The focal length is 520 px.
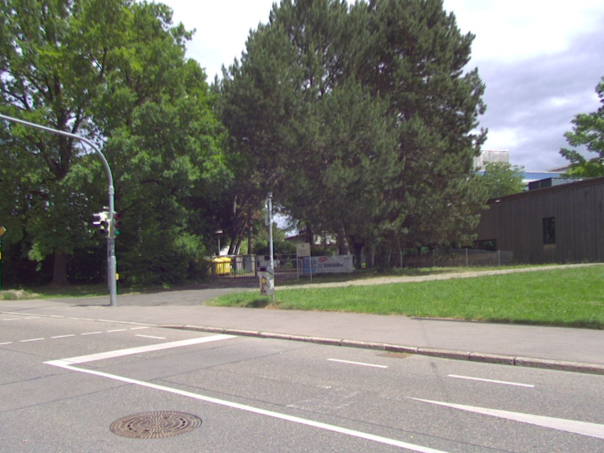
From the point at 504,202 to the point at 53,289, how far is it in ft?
97.6

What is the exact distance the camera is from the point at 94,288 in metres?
28.6

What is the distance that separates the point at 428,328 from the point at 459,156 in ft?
53.8

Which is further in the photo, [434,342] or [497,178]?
[497,178]

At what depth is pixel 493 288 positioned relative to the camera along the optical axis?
54.4 feet

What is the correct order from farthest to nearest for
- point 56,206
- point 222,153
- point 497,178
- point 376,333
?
point 497,178, point 56,206, point 222,153, point 376,333

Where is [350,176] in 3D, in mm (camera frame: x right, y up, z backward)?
(2154, 2201, -24252)

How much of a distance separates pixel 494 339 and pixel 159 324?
26.1 ft

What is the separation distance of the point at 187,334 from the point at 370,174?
49.3 ft

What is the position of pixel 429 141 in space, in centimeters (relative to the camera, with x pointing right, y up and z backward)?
(613, 397, -2599)

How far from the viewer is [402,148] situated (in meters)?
30.0

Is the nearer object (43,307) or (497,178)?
(43,307)

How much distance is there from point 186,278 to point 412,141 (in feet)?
47.6

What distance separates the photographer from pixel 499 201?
37.6 meters

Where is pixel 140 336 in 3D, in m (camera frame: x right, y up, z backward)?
(-3.59, -2.37, -11.21)

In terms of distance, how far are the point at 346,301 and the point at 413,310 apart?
2.55 metres

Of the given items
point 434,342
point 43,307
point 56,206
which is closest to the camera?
point 434,342

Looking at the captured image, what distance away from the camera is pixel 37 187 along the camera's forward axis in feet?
90.1

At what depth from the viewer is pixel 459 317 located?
470 inches

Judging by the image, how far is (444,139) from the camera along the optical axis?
29870mm

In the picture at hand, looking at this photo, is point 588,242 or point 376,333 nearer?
point 376,333

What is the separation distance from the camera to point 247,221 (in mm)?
50586

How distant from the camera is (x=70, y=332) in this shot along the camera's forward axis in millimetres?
11702
